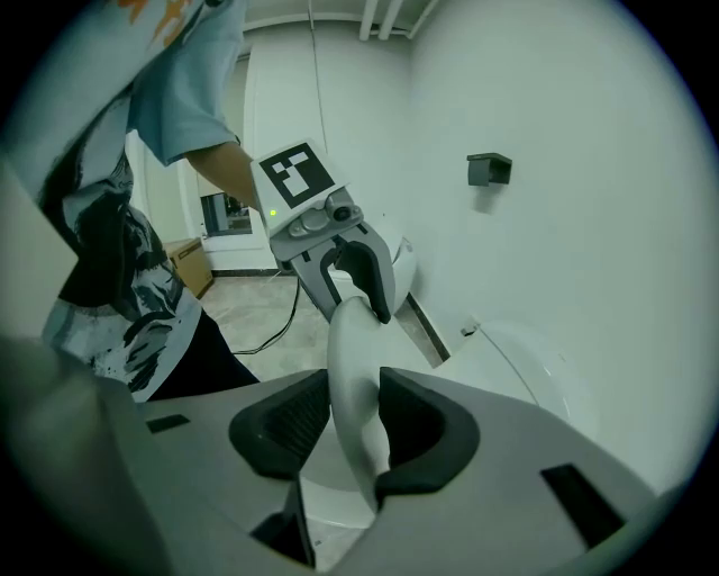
> What's the distance from my viewpoint to point (291, 230)? Roughly is fine.
Depth: 15 cm.
> Give the depth of point (418, 380) relative to the camera. Roughly is fine.
I'd say 9 cm.
> Am I right that point (321, 235) is closer to the camera than point (279, 326), or not?
Yes
> Give the 3D distance separating point (279, 326) and point (370, 171). Roughly is fine.
145 cm
> Point (338, 137) or point (495, 307): which one is nearer the camera?
Point (495, 307) is closer.
> does point (370, 171) exceed 70 cm in distance from the camera
Yes
